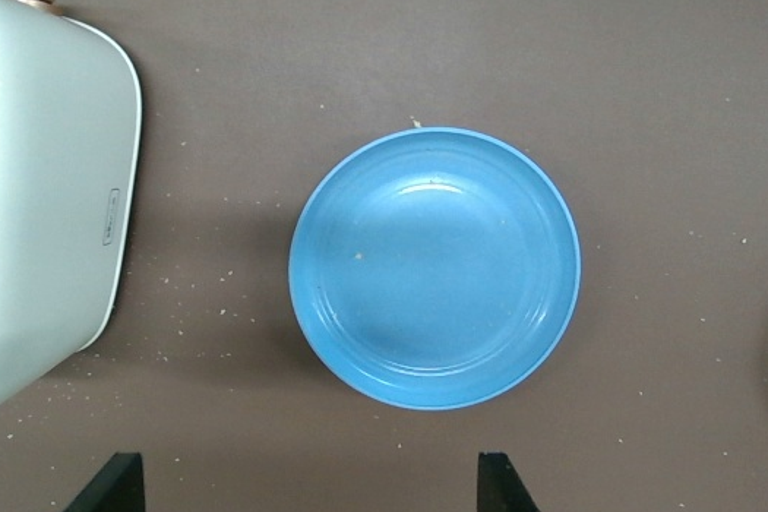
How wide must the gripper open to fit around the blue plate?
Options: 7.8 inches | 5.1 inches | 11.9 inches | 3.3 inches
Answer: 7.8 inches
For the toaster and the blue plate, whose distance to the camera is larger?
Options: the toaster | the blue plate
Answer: the blue plate
